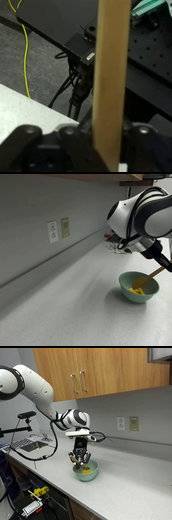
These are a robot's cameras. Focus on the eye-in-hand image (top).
> Distance of the handle located at (x=112, y=45) from the lens? Measure in inches.
Roughly 5.4 inches.
> distance the handle located at (x=112, y=45) and the point at (x=148, y=59)
Measure in inches.
It's about 13.4 inches.
> In terms of distance from the camera, does the point at (x=118, y=117) exceed the point at (x=49, y=46)?
No.
> How much is the distance from the point at (x=49, y=46) to the point at (x=102, y=134)? Measure in inches.
They're about 52.9 inches apart.
> Camera distance of the point at (x=148, y=59)? Measure in inches.
18.3 inches from the camera.
> Would you say the point at (x=102, y=134) or the point at (x=143, y=81) is farther from the camera?
The point at (x=143, y=81) sits farther back.
